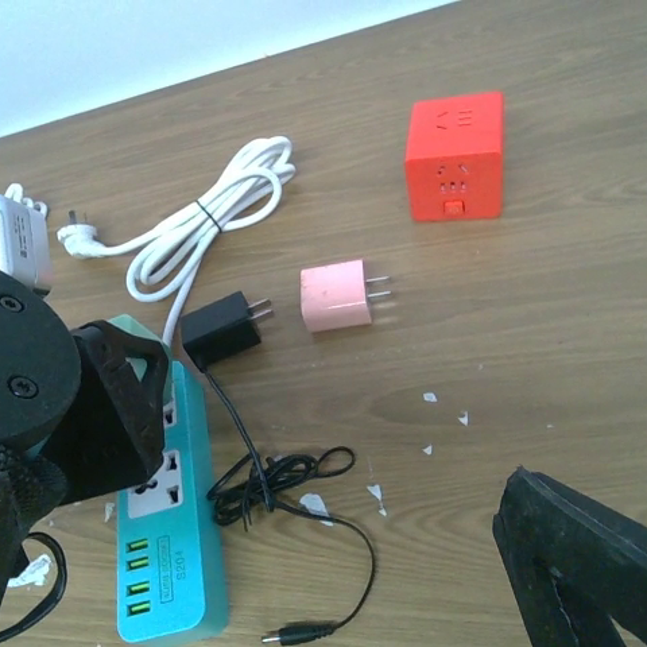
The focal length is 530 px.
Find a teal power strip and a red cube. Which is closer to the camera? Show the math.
Teal power strip: pixel (171, 589), depth ≈ 26.4 cm
Red cube: pixel (453, 155), depth ≈ 32.6 cm
Compare the depths: 26.4 < 32.6
Closer: teal power strip
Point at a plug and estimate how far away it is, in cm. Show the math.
Location: (220, 329)
Opposite edges: (215, 303), (240, 352)
Apparent span = √((240 - 215)² + (352 - 303)²) = 55 px
Actual span ≈ 3.8 cm
Distance = focal length × actual span / apparent span = 530 × 3.8 / 55 = 36.6 cm
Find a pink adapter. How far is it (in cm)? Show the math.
Location: (333, 290)
Opposite edges: (340, 263), (350, 327)
Apparent span = √((350 - 340)² + (327 - 263)²) = 65 px
Actual span ≈ 4.3 cm
Distance = focal length × actual span / apparent span = 530 × 4.3 / 65 = 35.1 cm
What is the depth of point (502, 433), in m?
0.282
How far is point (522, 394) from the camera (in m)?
0.290
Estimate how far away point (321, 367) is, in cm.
34.2
